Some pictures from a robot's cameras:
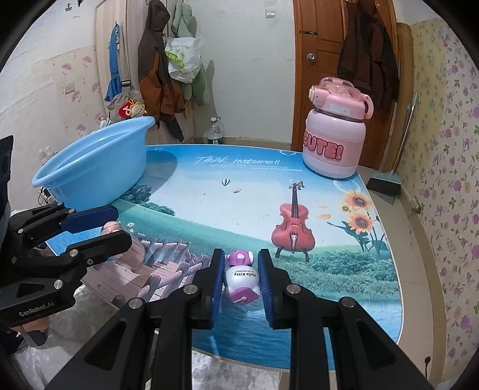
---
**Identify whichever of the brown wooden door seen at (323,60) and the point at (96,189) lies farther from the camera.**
The brown wooden door seen at (323,60).

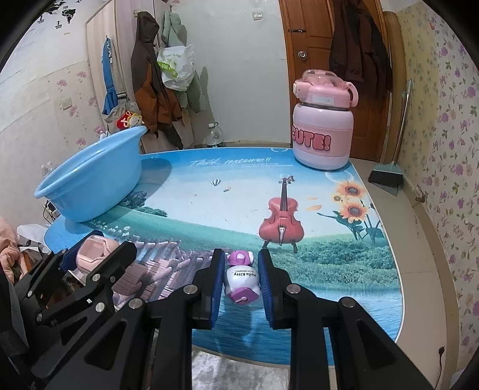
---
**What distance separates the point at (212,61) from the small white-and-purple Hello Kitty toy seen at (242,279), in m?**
1.747 m.

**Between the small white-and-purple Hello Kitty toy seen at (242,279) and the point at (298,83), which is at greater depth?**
The point at (298,83).

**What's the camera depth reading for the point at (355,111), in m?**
1.149 m.

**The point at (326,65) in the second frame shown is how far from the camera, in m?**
1.000 m.

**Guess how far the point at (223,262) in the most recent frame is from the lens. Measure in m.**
0.111 m.

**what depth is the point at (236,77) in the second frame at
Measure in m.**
1.294 m.

